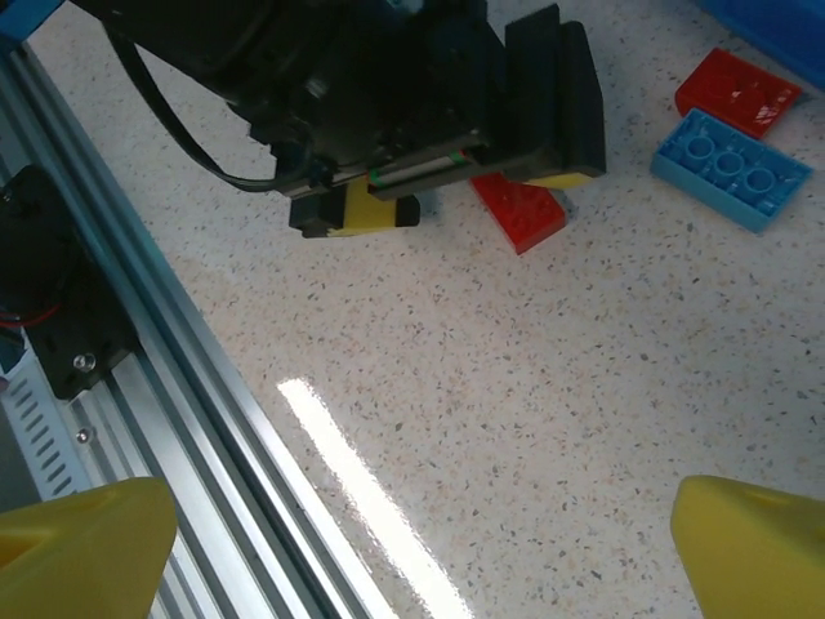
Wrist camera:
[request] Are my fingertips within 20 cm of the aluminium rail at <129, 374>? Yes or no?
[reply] No
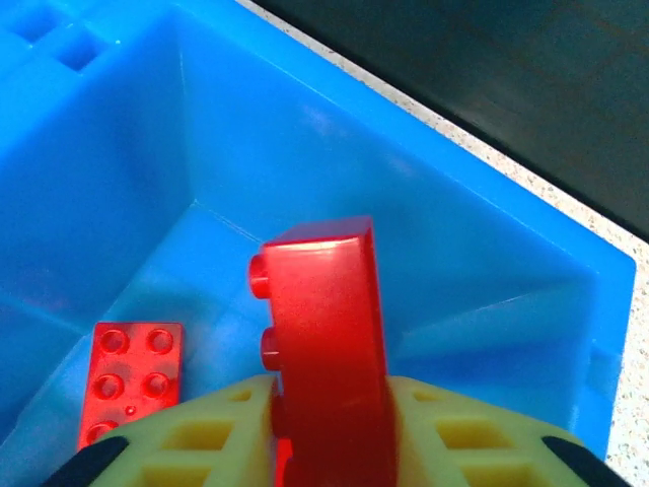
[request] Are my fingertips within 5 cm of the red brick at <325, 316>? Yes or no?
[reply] Yes
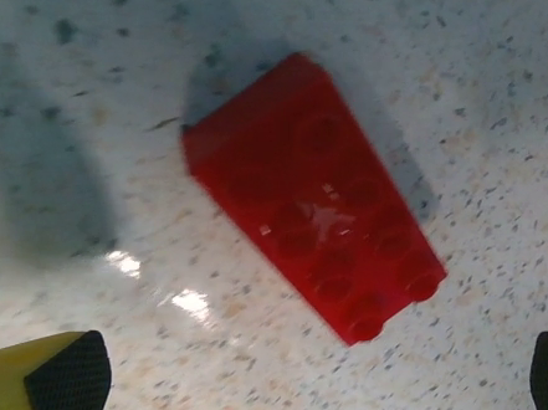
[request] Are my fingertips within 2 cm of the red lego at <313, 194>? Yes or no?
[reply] No
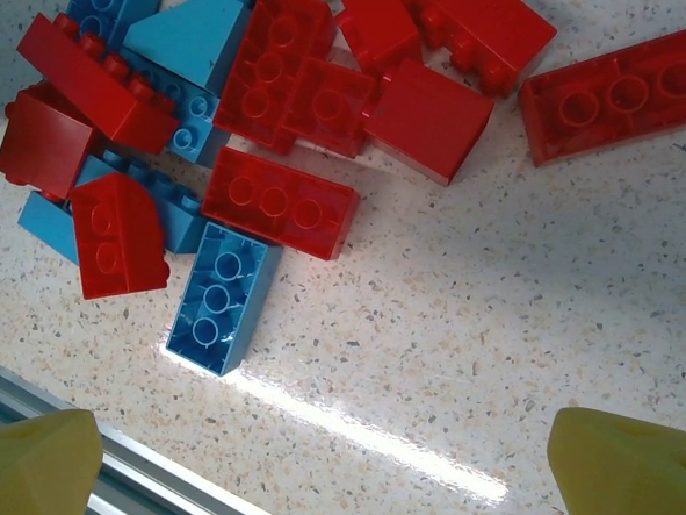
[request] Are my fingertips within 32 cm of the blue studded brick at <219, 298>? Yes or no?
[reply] Yes
